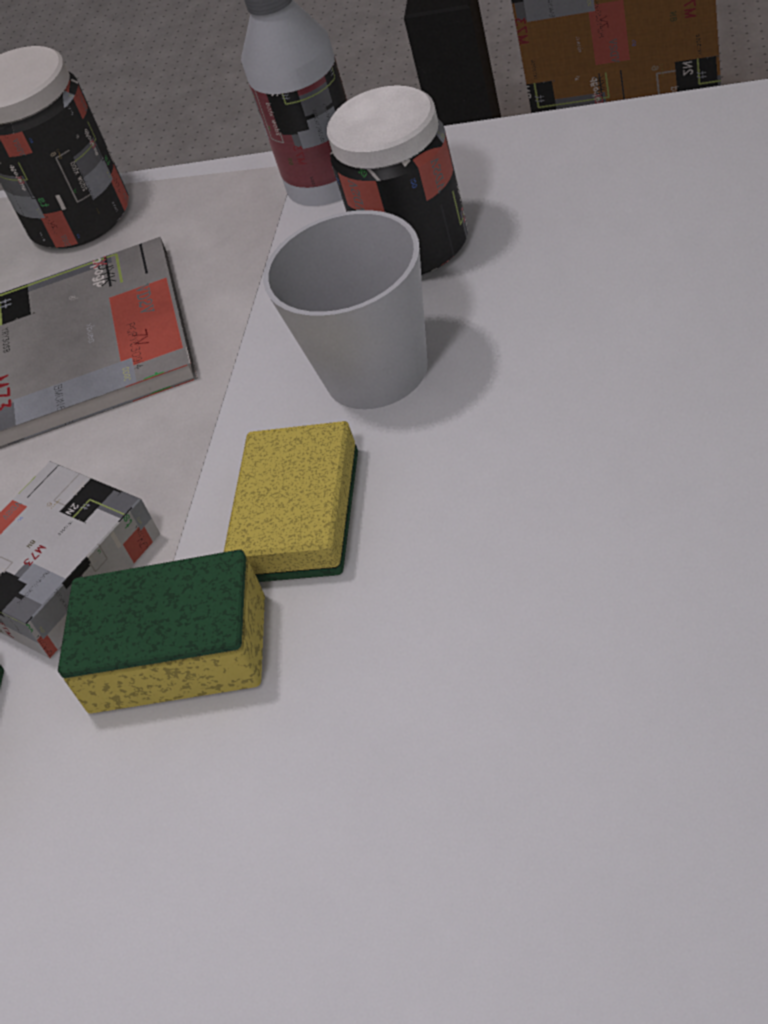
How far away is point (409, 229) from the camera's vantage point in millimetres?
749

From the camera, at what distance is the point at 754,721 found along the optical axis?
0.598m

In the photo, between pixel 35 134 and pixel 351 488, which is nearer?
pixel 351 488

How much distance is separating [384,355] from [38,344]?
25.4 centimetres

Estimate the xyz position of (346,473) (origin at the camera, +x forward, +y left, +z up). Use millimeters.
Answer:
(733, 20, 20)

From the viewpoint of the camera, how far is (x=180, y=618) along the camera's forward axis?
663 millimetres

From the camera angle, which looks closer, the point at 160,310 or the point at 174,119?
the point at 160,310

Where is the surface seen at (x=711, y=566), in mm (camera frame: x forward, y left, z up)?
(657, -156, -26)

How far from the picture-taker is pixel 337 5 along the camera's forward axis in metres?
3.038

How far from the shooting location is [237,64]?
297.0 cm

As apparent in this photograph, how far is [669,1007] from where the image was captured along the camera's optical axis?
52.7 cm

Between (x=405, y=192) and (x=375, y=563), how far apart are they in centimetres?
23.3

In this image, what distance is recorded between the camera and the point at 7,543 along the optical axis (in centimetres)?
73.6

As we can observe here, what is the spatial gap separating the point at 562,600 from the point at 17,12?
10.393 feet

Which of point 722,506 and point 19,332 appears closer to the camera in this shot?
point 722,506

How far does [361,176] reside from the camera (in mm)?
799

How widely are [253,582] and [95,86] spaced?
2.620m
